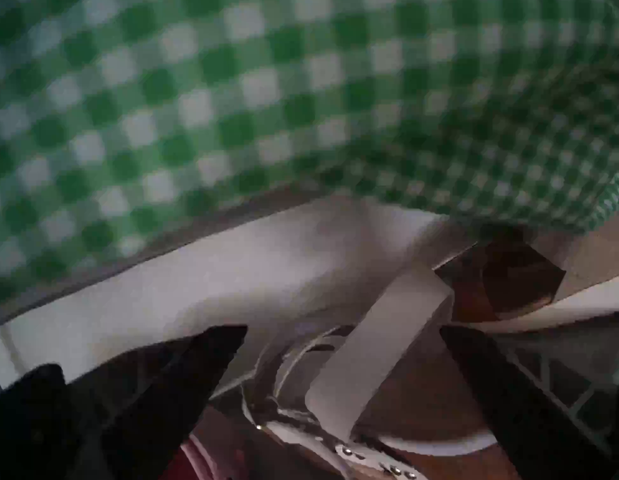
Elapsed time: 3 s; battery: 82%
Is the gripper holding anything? No, it doesn't appear to be gripping anything.
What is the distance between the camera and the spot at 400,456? 10.6 centimetres
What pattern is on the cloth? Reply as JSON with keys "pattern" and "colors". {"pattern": "gingham check", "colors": ["green", "white"]}
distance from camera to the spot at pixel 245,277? 34.4 centimetres
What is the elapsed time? 3 s
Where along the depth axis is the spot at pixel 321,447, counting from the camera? 11.0 centimetres
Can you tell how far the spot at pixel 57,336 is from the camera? 29.7 centimetres
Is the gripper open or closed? Open
